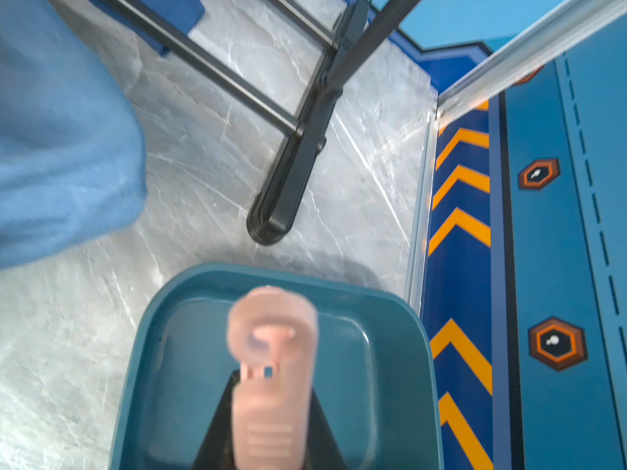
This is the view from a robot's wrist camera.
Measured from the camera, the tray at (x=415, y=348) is twenty-nine centimetres away.
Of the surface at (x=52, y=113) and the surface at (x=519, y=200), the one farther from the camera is the surface at (x=519, y=200).
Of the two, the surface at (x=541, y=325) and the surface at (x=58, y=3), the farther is the surface at (x=541, y=325).
